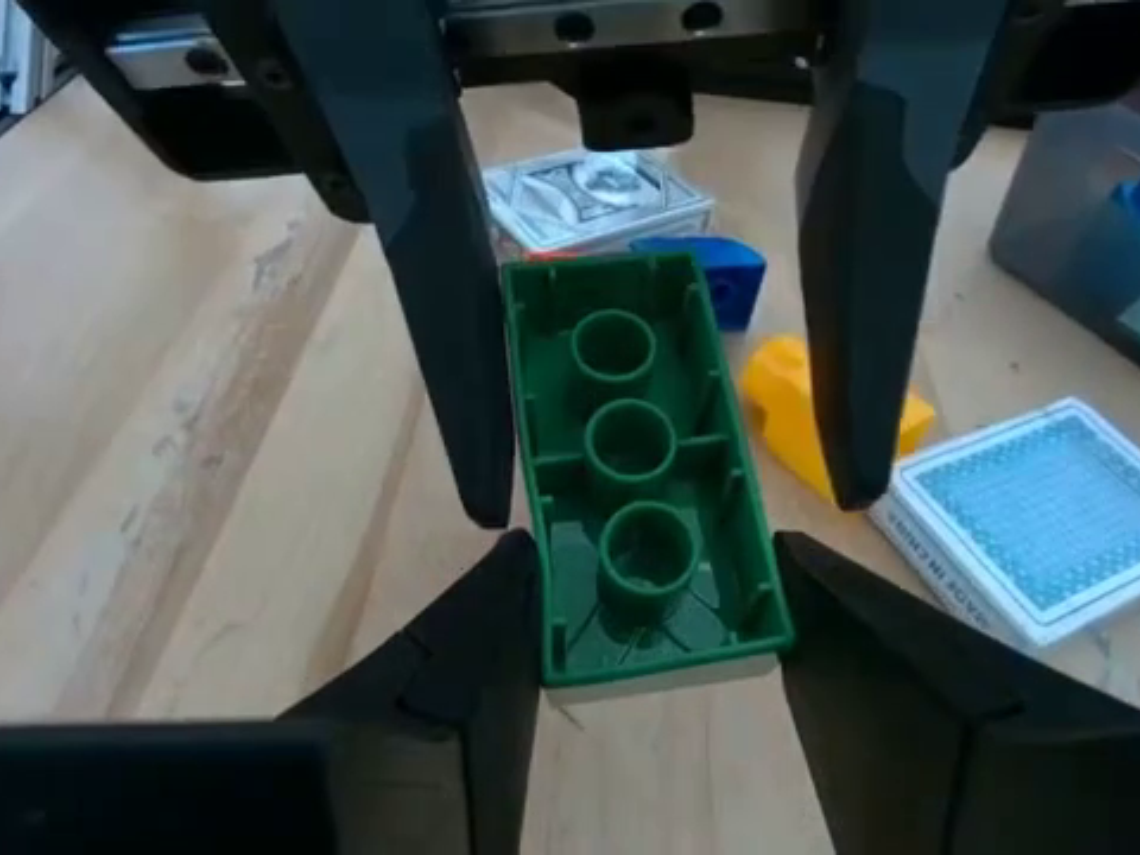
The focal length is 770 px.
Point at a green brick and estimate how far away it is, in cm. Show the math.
Pixel: (649, 559)
Opposite edges: (525, 477), (747, 453)
Size in pixels = √((747 - 525)² + (477 - 453)²) = 223 px
Actual size ≈ 3.1 cm
Depth = focal length × actual size / size in pixels = 770 × 3.1 / 223 = 10.7 cm
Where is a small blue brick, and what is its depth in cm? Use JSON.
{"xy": [732, 264], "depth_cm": 28.0}
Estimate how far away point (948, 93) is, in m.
0.096
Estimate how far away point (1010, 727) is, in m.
0.056
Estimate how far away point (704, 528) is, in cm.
11.0
